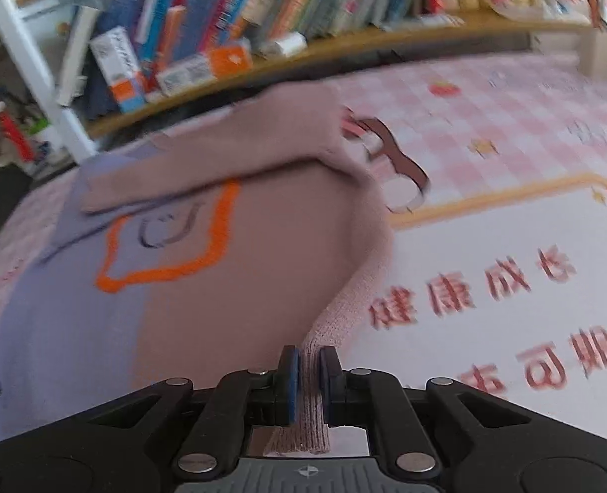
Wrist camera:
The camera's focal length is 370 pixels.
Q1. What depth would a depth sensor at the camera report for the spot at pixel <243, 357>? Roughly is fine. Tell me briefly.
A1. 8 inches from the camera.

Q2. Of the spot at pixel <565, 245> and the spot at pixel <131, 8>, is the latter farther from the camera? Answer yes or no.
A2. Yes

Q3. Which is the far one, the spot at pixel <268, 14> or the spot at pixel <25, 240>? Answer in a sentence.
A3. That's the spot at pixel <268, 14>.

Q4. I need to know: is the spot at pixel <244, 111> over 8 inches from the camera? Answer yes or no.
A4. Yes

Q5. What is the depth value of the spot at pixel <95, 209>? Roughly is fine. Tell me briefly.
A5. Looks like 14 inches.

